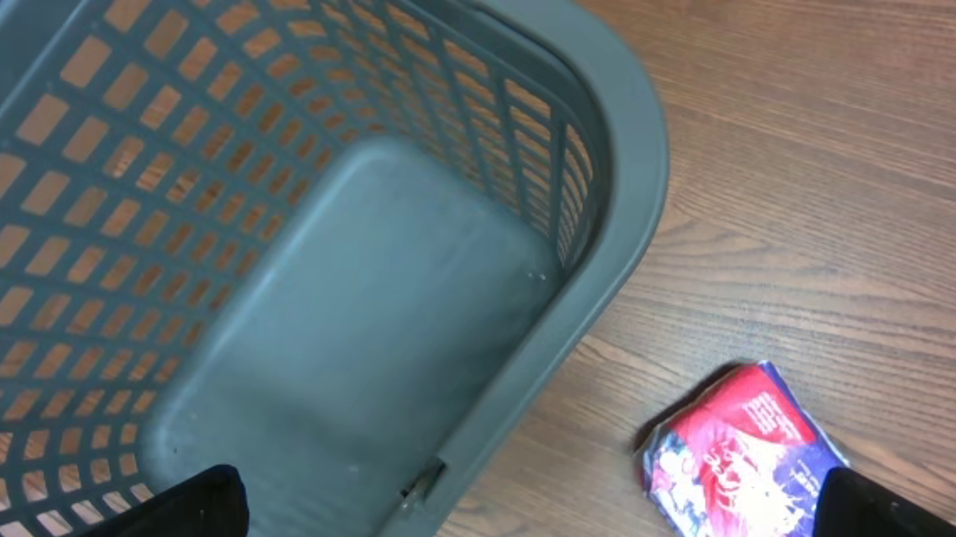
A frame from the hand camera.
The grey basket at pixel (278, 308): left or right of the hand? Tell me briefly.
Answer: Hmm, left.
Is the red packet less than 17 centimetres from the gripper's fingertips? (yes/no)
Answer: no
How far does the grey basket lie from the point of view of this shot, in cm? Tell me briefly.
Answer: About 47.1 centimetres from the camera.
